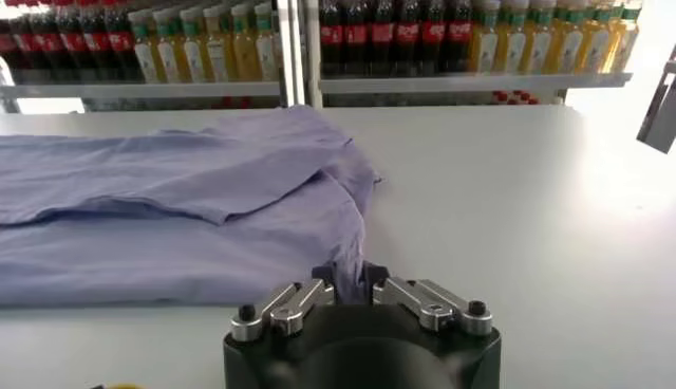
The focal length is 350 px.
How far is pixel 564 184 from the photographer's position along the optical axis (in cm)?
34.1

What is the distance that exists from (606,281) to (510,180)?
14.1 centimetres

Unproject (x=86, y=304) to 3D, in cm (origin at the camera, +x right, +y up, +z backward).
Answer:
(-16.5, -6.9, -22.5)

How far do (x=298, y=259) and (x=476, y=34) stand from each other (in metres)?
0.941

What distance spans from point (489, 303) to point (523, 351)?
35mm

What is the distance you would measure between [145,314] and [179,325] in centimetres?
2.5

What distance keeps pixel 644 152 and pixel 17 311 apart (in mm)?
588

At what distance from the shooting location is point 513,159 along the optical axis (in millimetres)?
390

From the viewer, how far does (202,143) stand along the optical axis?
42.4 centimetres

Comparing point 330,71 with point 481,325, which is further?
point 330,71

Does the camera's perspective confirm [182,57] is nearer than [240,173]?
No

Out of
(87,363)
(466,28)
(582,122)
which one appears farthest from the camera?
(466,28)

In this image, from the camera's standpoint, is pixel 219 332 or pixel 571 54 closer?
pixel 219 332

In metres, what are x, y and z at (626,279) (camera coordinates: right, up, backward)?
(0.192, -0.054, -0.234)

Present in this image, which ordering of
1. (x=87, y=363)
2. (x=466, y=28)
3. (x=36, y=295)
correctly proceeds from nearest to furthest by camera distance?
(x=87, y=363), (x=36, y=295), (x=466, y=28)

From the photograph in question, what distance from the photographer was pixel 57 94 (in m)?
1.075

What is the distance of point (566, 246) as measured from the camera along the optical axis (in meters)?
0.264

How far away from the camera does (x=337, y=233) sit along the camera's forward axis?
27.5cm

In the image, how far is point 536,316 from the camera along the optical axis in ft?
0.692

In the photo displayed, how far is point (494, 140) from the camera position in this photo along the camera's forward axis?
433 mm

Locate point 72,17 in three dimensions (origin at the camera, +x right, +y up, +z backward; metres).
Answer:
(-0.767, 0.516, -0.990)

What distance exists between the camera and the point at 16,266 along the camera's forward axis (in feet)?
0.802

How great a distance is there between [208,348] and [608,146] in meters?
0.468
